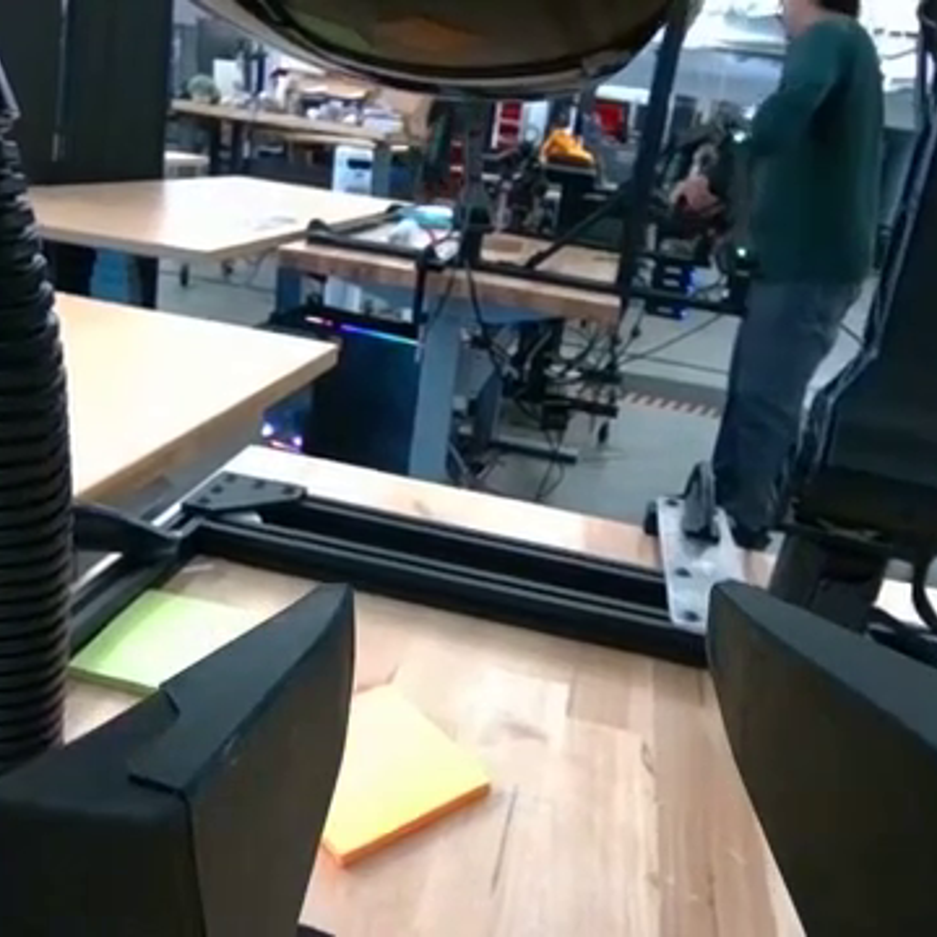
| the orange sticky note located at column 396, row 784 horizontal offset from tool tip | left by 0.039m |
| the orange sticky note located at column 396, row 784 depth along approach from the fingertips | 0.184m |
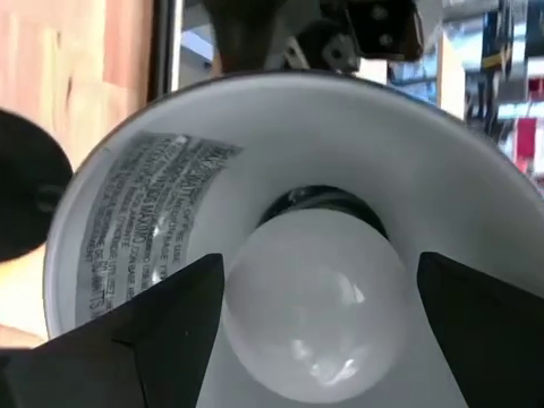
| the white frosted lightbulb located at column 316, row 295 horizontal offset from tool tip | left by 0.003m |
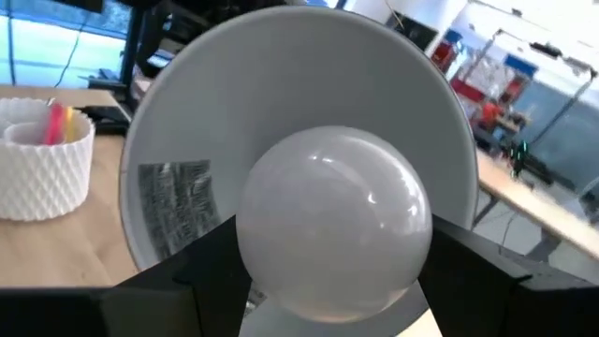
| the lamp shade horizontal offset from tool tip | left by 0.057m |
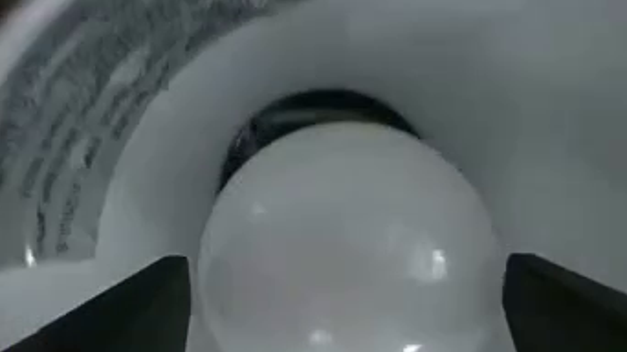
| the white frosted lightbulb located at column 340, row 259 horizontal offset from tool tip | left by 0.003m |
